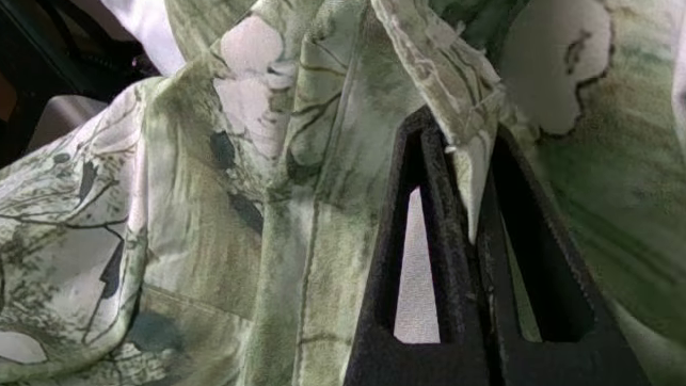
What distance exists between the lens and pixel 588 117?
12.3 centimetres

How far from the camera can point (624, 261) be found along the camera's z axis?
12.5cm

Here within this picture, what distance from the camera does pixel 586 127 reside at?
12.4 cm

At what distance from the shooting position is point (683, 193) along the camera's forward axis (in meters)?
0.11

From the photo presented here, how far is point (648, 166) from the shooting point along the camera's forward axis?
4.61 inches

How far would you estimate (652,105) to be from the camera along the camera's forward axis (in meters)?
0.12

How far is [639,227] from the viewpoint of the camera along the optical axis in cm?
12.1

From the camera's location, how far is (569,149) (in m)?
0.13

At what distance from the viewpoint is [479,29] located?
13.6cm
